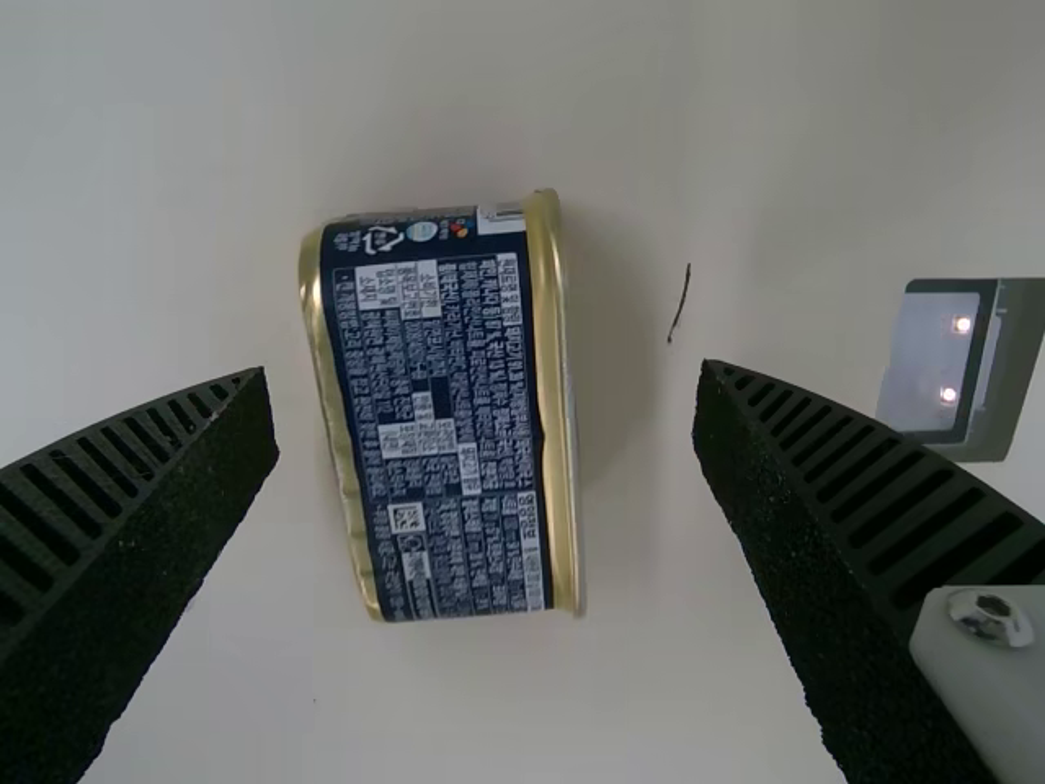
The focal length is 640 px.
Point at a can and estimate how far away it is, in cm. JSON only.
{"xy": [433, 309], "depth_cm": 12.0}
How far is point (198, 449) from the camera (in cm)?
9.6
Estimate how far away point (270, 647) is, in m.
0.199
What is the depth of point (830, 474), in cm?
8.6
